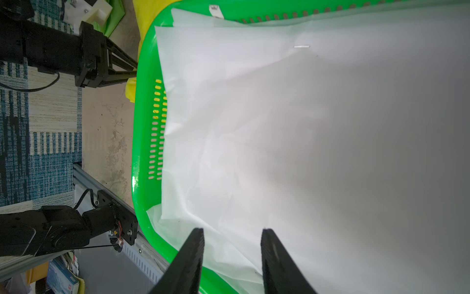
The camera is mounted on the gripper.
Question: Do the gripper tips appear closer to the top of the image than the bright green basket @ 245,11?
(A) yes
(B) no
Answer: (B) no

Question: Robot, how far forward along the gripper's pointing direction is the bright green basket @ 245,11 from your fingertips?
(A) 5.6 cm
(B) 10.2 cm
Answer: (B) 10.2 cm

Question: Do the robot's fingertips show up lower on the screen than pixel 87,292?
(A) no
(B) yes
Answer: (A) no

